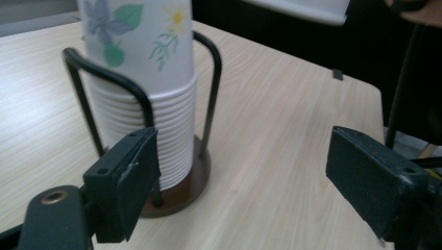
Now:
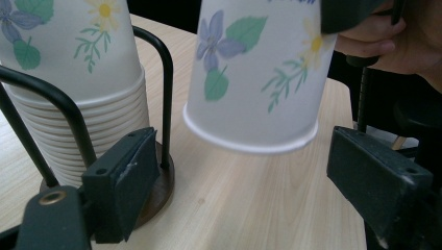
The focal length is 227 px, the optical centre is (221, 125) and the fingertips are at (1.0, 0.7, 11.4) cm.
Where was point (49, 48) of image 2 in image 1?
[132, 50]
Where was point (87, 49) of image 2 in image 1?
[160, 51]
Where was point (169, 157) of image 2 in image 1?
[206, 149]
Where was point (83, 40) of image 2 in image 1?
[159, 43]
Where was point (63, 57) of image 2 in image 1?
[141, 58]
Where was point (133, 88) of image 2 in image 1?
[189, 86]
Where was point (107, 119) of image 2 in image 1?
[168, 111]
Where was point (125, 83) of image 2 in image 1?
[183, 81]
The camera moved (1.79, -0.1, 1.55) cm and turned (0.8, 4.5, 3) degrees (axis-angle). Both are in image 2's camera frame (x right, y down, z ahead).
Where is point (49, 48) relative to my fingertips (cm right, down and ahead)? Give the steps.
Match in image 1: (132, 50)
Lens distortion: small
With the camera's turn undone = (132, 50) rotated by (-0.8, -4.5, -3) degrees = (107, 56)
Parallax in x = 107 - 49 = 58 px
Pixels from centre = 107 - 221 = -114 px
Depth = (focal length * move right - pixels from centre * move ahead) / parallax = (227 * 1.79 - (-114) * 1.55) / 58 = (406.33 - (-176.7)) / 58 = 583.03 / 58 = 10.1 cm
Right of the camera = (x - centre x) * depth / focal length = (49 - 221) * 10.1 / 227 = -7.7 cm
Down from the camera = (y - centre y) * depth / focal length = (48 - 125) * 10.1 / 227 = -3.4 cm
Offset = (right, down, depth) - fingertips = (-7.7, -3.4, 10.1) - (1.0, 0.7, 11.4) = (-8.7, -4.1, -1.3) cm
If I closed now, would that point be between the fingertips? no
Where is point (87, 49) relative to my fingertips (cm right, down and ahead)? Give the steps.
Match in image 1: (160, 51)
Lens distortion: small
With the camera's turn undone = (160, 51) rotated by (-0.8, -4.5, -3) degrees = (137, 56)
Parallax in x = 137 - 87 = 50 px
Pixels from centre = 137 - 221 = -84 px
Depth = (focal length * move right - pixels from centre * move ahead) / parallax = (227 * 1.79 - (-84) * 1.55) / 50 = (406.33 - (-130.2)) / 50 = 536.53 / 50 = 10.7 cm
Right of the camera = (x - centre x) * depth / focal length = (87 - 221) * 10.7 / 227 = -6.3 cm
Down from the camera = (y - centre y) * depth / focal length = (49 - 125) * 10.7 / 227 = -3.6 cm
Offset = (right, down, depth) - fingertips = (-6.3, -3.6, 10.7) - (1.0, 0.7, 11.4) = (-7.3, -4.3, -0.7) cm
If I closed now, would that point be between the fingertips? no
